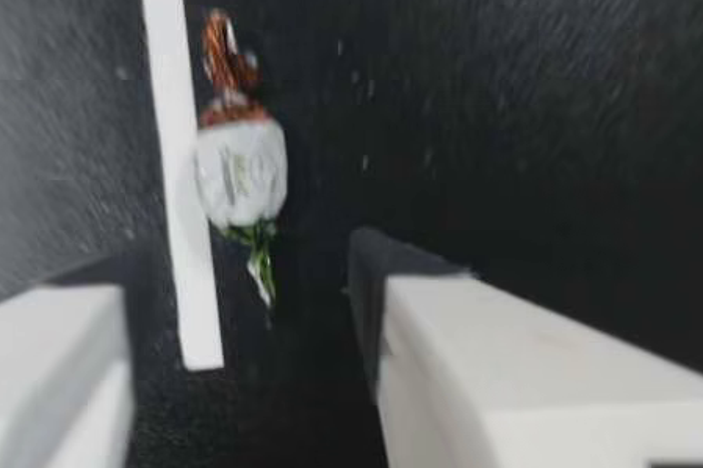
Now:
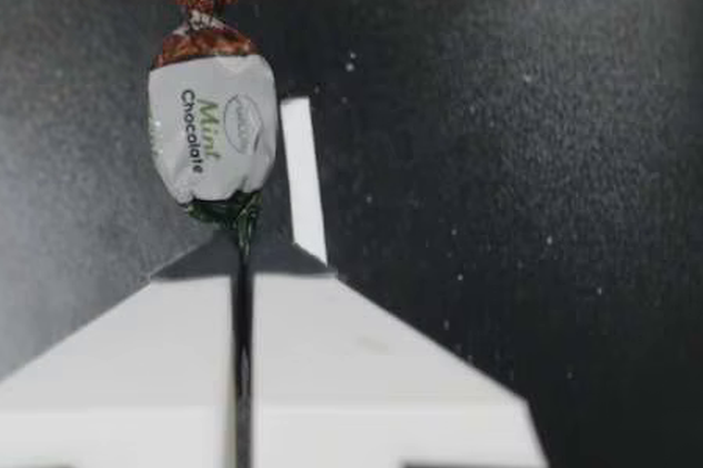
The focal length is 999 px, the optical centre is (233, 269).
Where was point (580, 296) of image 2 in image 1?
[526, 20]
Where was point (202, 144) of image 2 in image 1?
moved
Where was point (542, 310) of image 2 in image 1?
[476, 41]
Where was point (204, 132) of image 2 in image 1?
moved
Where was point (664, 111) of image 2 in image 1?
out of view
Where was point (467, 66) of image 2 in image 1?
out of view
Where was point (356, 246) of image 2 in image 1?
out of view
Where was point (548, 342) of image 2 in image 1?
[484, 83]
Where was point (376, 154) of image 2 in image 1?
out of view
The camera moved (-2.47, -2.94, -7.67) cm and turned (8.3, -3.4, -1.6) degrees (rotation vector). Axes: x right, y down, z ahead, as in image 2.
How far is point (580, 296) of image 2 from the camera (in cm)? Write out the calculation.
Match in image 1: (526, 20)
Lens distortion: small
Corrected for the turn = (526, 20) rotated by (-8.3, 3.4, 1.6) degrees = (588, 175)
Shift in y = 175 - 296 = -121 px
Pixels from centre = 175 - 269 = -94 px
Depth = (focal length × move down - pixels from centre × move ahead) / shift = (999 × (-2.94) - (-94) × (-7.67)) / (-121) = (-2937.06 - 720.98) / (-121) = -3658.04 / (-121) = 30.2 cm
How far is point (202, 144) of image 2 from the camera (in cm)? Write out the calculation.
Match in image 1: it moved, so can't triangulate
Estimated depth ≈ 13.0 cm
